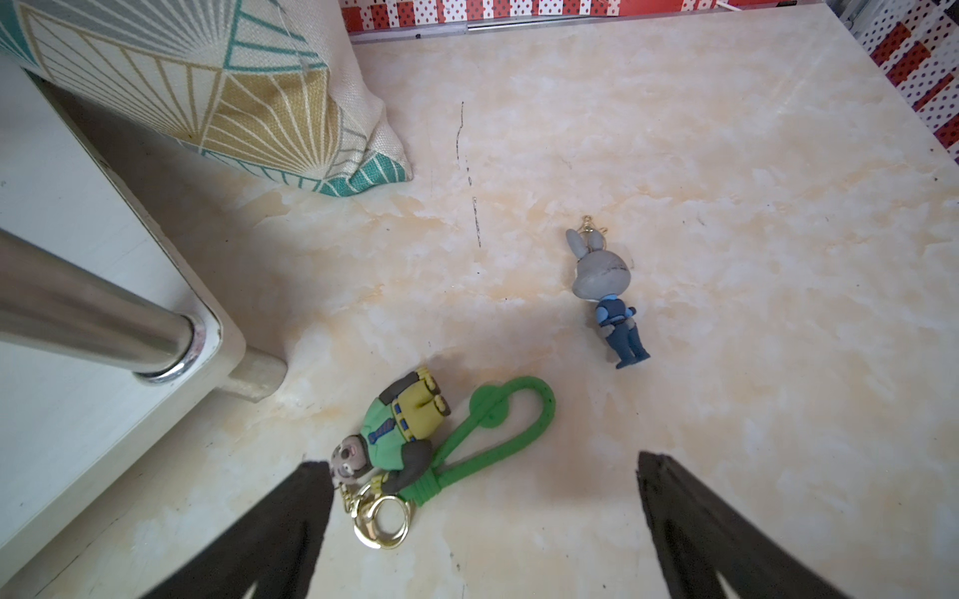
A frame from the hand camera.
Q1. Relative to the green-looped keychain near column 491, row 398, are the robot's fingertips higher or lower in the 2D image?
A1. The robot's fingertips are lower in the 2D image.

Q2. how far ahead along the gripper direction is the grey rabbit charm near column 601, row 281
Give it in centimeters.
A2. Close to 11.6 centimeters.

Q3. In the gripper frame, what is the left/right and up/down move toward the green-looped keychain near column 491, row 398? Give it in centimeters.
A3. To line the gripper up with the green-looped keychain near column 491, row 398 in its own frame, it should move 0.4 centimeters to the right and 4.7 centimeters down.

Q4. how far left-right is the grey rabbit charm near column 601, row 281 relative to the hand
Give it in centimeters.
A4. 6.7 centimeters to the right to line up with the grey rabbit charm near column 601, row 281.

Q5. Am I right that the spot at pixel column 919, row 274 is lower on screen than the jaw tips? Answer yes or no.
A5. No.

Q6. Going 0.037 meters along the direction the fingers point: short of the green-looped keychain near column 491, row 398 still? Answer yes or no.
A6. yes

